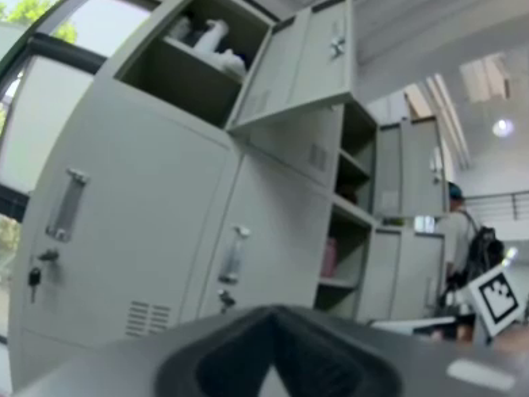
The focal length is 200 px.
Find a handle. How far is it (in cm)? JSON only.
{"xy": [229, 274], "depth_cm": 36.9}
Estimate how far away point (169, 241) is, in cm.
32.2
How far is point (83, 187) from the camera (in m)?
0.252
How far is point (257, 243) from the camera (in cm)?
41.3
